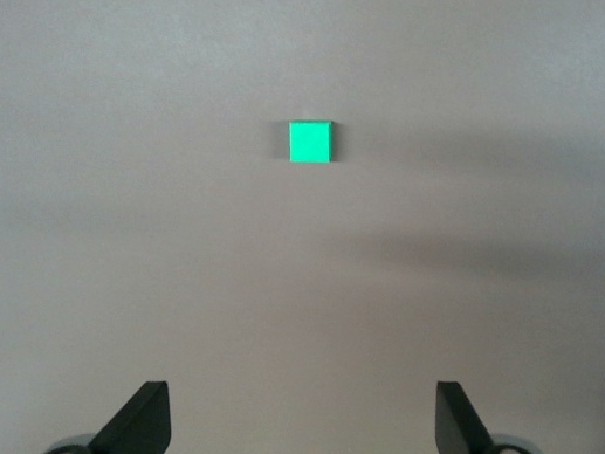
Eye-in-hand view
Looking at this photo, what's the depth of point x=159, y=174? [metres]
0.461 m
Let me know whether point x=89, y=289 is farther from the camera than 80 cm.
no
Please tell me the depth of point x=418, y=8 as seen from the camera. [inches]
15.1 in
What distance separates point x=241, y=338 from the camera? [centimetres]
50.5 cm
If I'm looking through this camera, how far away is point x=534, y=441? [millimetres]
496 mm
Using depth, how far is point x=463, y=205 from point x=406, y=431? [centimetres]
27.5 cm
